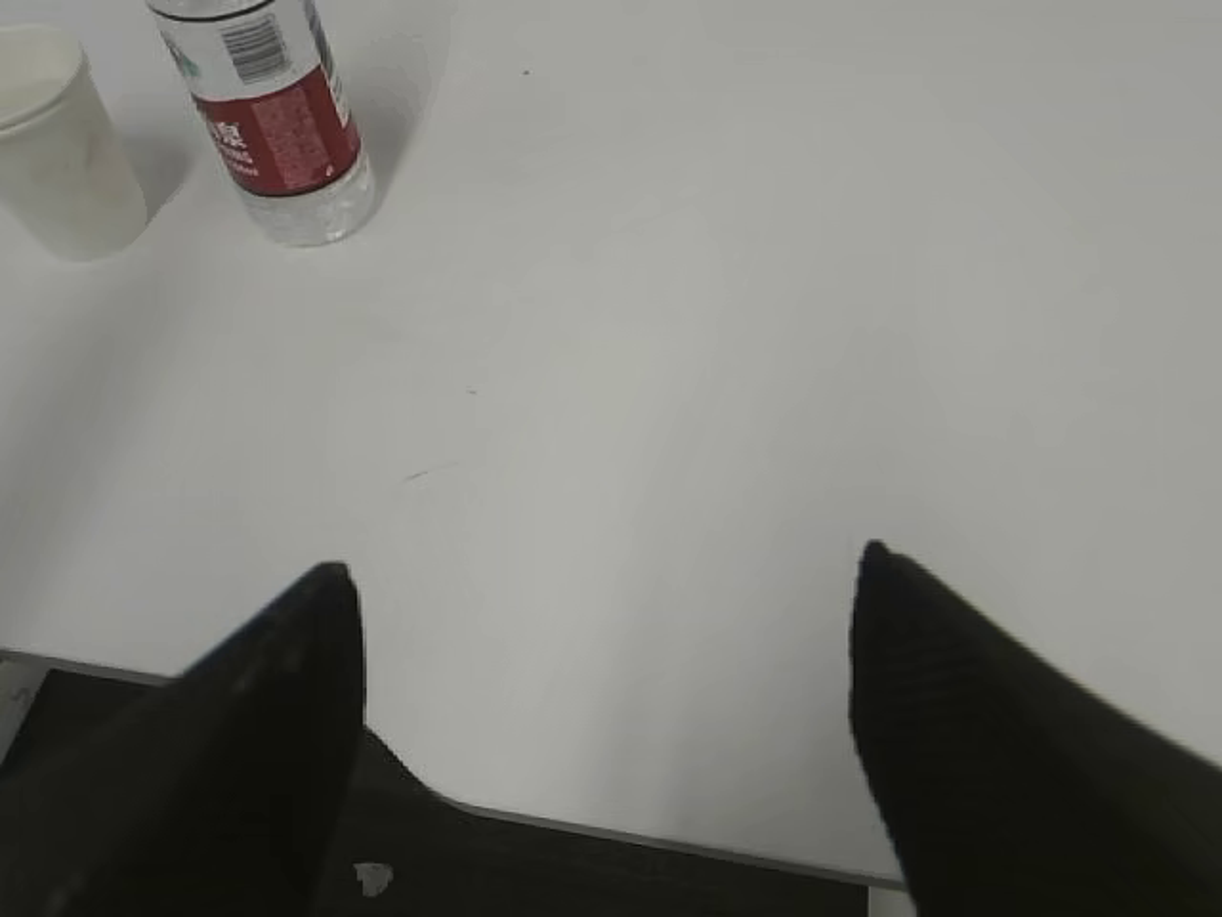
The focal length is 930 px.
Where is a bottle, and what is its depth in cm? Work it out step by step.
Location: (275, 125)
Endpoints: (210, 134), (337, 79)
Size in the image = √((337 - 210)² + (134 - 79)²) = 138 px
Real size ≈ 5.9 cm
Depth = focal length × real size / size in the image = 930 × 5.9 / 138 = 39.8 cm
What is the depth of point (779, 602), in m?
0.345
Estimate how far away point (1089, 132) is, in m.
0.484
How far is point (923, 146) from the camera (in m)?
0.484
